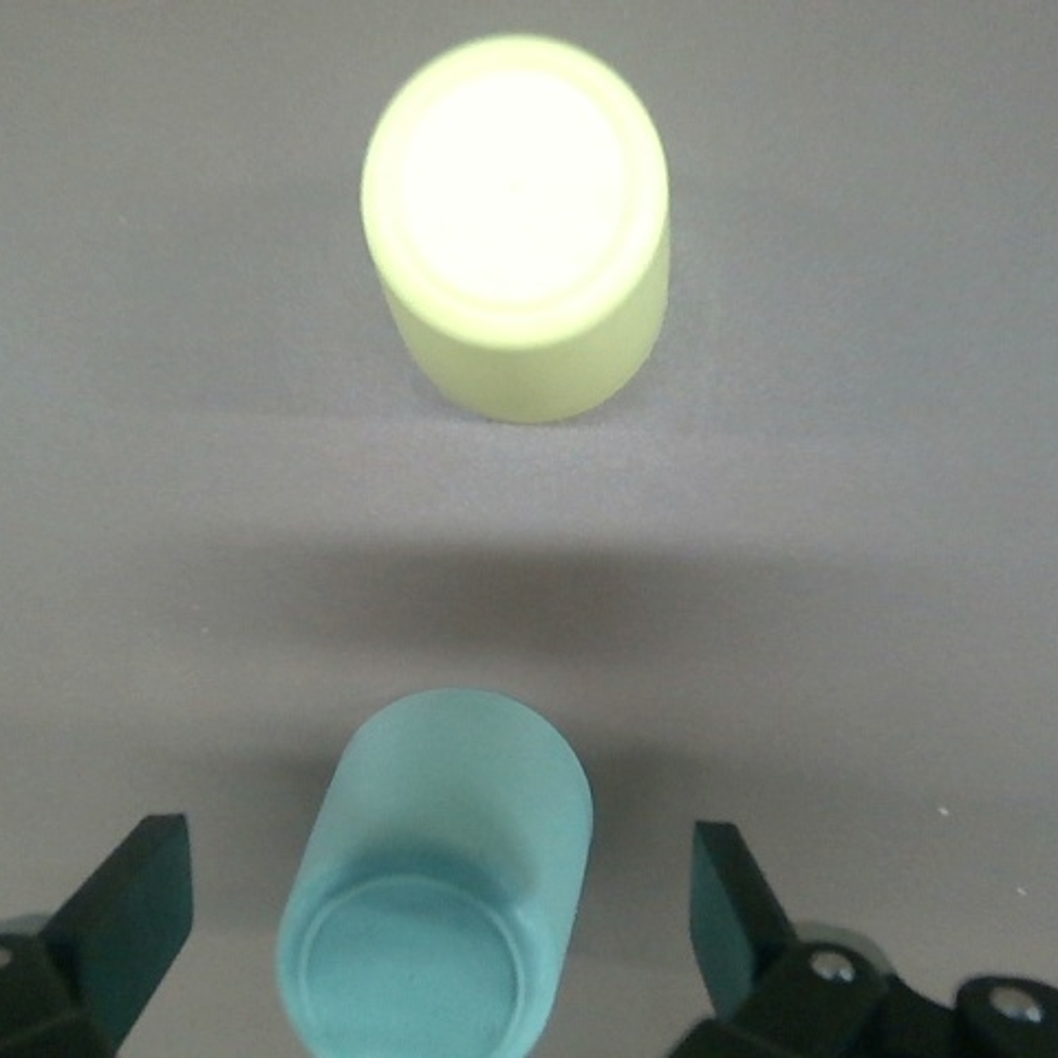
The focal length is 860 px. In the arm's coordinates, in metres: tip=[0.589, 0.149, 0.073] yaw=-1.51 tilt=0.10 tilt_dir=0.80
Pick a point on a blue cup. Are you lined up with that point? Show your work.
Blue cup: pixel (435, 898)
Going straight down, the gripper lands at: (449, 842)
Error right in the image: about -0.001 m
Error up in the image: about -0.007 m
Image right, in the arm's axes = (cos(yaw), sin(yaw)) = (cos(-1.51), sin(-1.51)) = (0.061, -0.998)
Image up, in the arm's axes = (-sin(yaw), cos(yaw)) = (0.998, 0.061)
Move = error right * image right + error up * image up = -0.001 * (0.061, -0.998) + (-0.007) * (0.998, 0.061) = (-0.007, 0.001) m
Target = tip + move = (0.589, 0.149) + (-0.007, 0.001) = (0.582, 0.150) m
Length of the move = sqrt((-0.007)^2 + 0.001^2) = 0.007 m
Lined up (within 0.02 m)? 0.007 < 0.02, so yes
